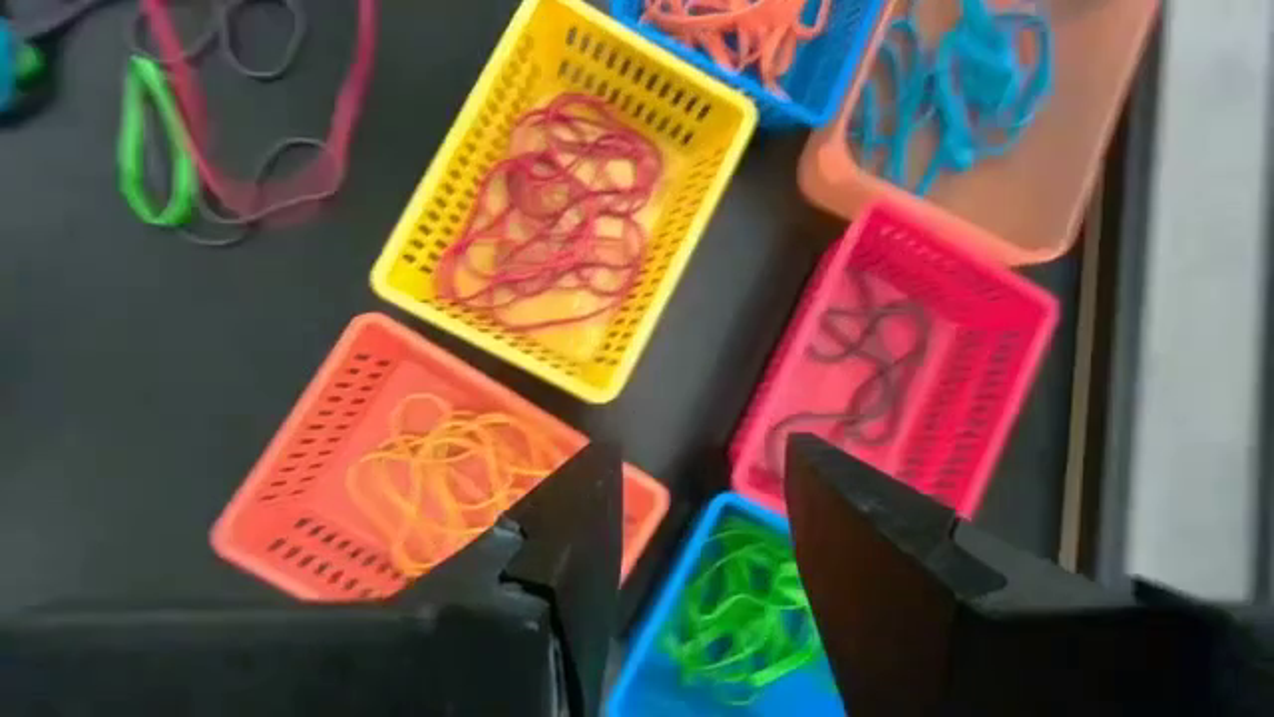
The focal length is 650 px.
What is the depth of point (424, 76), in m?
0.33
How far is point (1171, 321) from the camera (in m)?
0.38
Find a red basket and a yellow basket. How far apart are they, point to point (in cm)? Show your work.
Red basket: pixel (293, 534), depth: about 28.6 cm
Yellow basket: pixel (568, 50), depth: about 30.6 cm
Gap in the image plane: about 25.4 cm
Depth gap = 30.6 - 28.6 = 2.0 cm
Total distance = sqrt(gap in the image plane^2 + depth gap^2) = sqrt(25.4^2 + 2.0^2) = 25.5 cm
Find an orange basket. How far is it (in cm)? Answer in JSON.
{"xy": [1010, 206], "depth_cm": 35.2}
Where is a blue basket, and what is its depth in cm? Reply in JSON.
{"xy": [639, 690], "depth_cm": 30.6}
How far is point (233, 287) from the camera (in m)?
0.31
